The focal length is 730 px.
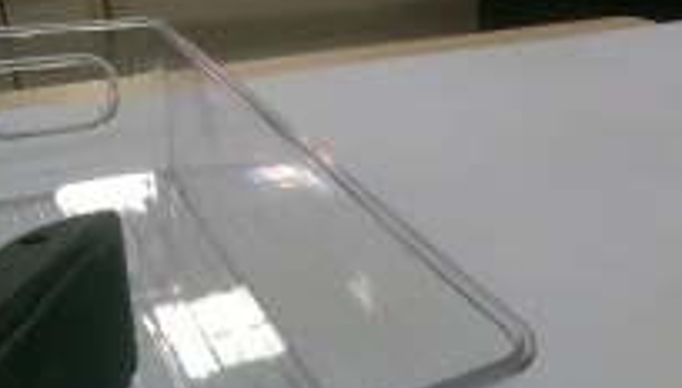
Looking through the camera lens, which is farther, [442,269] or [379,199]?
[379,199]

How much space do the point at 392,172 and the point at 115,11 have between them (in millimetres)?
1294

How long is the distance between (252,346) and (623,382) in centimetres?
12.0

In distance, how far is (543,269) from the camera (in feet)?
0.927

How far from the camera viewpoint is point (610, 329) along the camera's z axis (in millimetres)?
248

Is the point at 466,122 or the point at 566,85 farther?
the point at 566,85

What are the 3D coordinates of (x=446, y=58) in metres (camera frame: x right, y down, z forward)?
(0.079, -0.100, 0.531)

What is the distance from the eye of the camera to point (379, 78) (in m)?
0.486

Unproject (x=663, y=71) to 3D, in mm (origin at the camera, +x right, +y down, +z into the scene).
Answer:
(239, -90, 518)

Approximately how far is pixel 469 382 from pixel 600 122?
1.130 ft

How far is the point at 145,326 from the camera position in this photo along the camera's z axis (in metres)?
0.250

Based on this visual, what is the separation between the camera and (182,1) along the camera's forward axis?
156.8cm

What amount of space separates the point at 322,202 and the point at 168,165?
0.557ft

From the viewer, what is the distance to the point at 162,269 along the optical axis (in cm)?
28.0

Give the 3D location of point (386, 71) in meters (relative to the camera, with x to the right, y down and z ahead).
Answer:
(0.032, -0.083, 0.496)

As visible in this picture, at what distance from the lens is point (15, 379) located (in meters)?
0.066

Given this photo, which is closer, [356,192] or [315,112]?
[356,192]

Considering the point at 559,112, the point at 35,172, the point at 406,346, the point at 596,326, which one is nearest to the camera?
the point at 406,346

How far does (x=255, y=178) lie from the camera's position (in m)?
0.239

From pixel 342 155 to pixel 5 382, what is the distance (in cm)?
31.6

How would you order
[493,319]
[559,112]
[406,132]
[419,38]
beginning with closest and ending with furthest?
1. [493,319]
2. [406,132]
3. [559,112]
4. [419,38]

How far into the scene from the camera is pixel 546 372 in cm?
22.8

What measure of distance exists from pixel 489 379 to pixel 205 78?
0.180 meters
